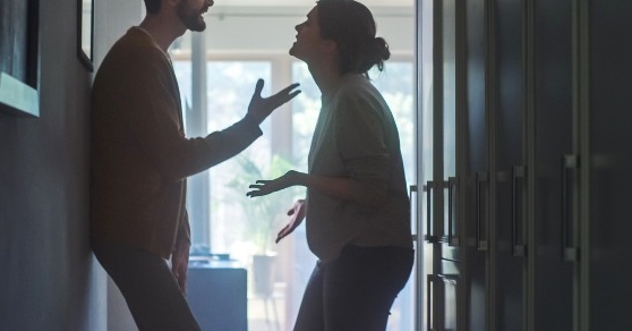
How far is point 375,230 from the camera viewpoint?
3.26 metres

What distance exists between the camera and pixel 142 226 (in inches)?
125

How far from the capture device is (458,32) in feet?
9.71

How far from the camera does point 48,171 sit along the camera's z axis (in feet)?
8.68

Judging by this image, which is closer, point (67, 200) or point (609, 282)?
point (609, 282)

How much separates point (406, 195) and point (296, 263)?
218 inches

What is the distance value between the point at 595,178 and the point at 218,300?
3938mm

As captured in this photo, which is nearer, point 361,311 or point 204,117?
point 361,311

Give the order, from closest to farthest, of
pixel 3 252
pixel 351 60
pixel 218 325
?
pixel 3 252
pixel 351 60
pixel 218 325

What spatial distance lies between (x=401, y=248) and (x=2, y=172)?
1472 mm

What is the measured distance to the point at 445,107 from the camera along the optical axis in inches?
126

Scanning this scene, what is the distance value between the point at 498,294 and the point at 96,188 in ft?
4.27

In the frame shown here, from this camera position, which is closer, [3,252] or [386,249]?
[3,252]

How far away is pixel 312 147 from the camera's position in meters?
3.48

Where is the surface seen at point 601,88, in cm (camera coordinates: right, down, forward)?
(44, -12, 178)

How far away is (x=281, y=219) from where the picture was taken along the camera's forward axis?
340 inches

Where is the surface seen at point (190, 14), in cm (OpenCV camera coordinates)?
(-39, -47, 352)

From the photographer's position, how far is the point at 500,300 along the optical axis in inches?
99.9

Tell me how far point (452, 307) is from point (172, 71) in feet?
3.63

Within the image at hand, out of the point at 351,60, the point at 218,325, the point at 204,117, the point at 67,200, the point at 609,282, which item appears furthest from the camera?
the point at 204,117

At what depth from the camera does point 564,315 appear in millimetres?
1998

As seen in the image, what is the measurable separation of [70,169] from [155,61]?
0.45 meters

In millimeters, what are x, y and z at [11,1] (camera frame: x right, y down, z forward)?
(-562, -303, 2078)
